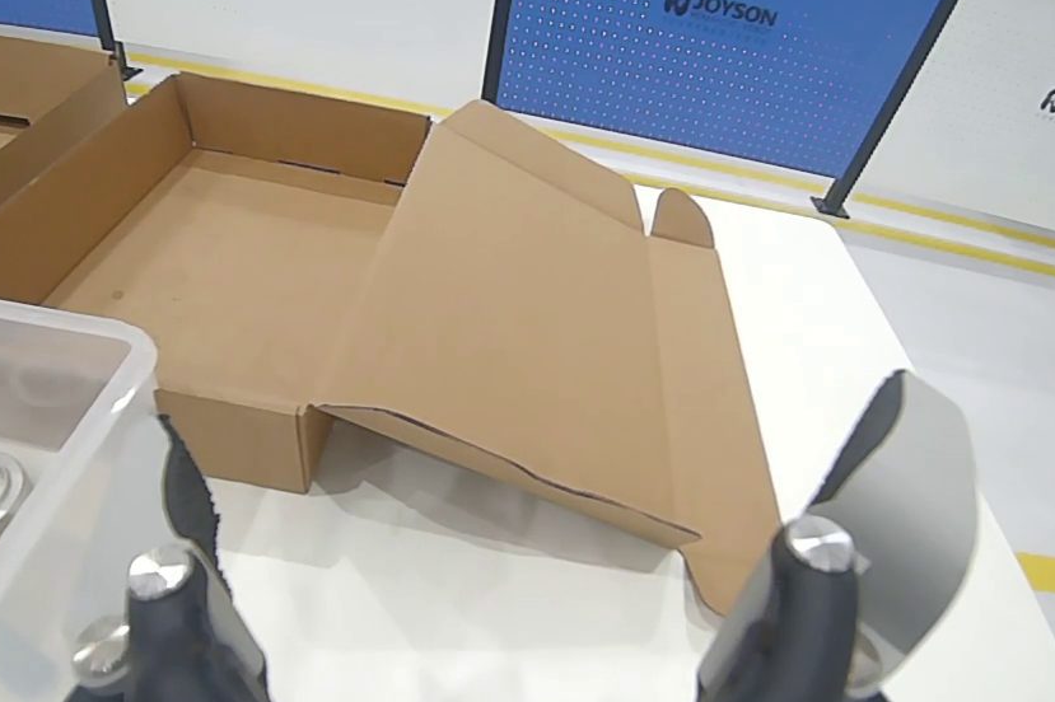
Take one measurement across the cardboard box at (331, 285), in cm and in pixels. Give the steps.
Real size ≈ 47.9 cm
Edges: (10, 200), (750, 396)
Size in the image = sqrt((750 - 10)^2 + (396 - 200)^2) = 766 px
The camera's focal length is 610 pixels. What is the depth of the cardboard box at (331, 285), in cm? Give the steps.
Depth = focal length * real size / size in the image = 610 * 47.9 / 766 = 38.1 cm
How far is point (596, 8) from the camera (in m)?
2.110
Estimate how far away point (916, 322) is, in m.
1.912
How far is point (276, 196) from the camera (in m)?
0.490
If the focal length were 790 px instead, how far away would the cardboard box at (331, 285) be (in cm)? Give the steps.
Depth = focal length * real size / size in the image = 790 * 47.9 / 766 = 49.4 cm
